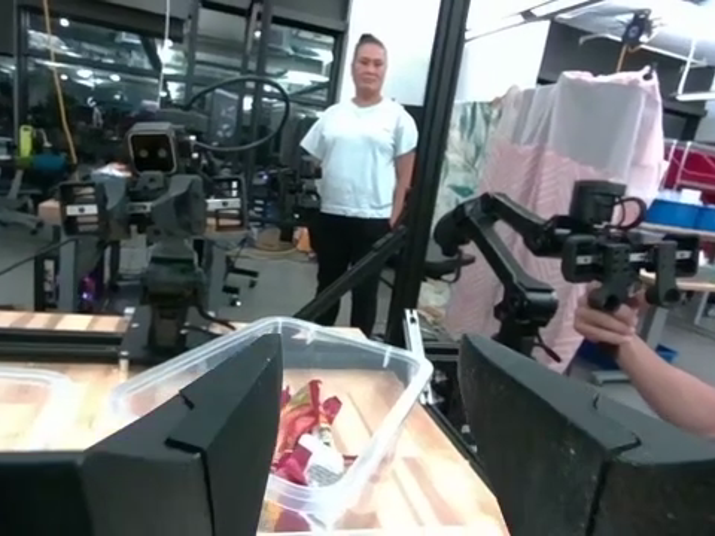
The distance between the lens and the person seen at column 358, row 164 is 2.203 metres.
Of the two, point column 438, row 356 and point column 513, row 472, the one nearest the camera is point column 513, row 472.
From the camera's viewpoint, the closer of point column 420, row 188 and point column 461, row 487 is point column 461, row 487.
